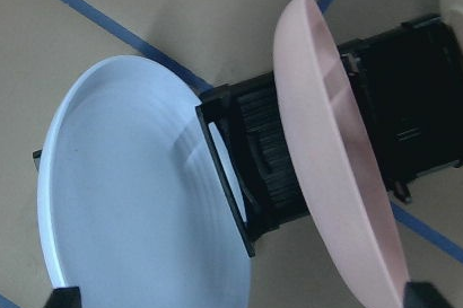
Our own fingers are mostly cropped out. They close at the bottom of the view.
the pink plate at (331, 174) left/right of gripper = right
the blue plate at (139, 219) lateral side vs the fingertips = left
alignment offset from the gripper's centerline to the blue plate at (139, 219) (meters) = 0.05 to the left, 0.03 down
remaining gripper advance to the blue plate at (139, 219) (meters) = 0.17
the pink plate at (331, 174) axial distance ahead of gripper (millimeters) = 83
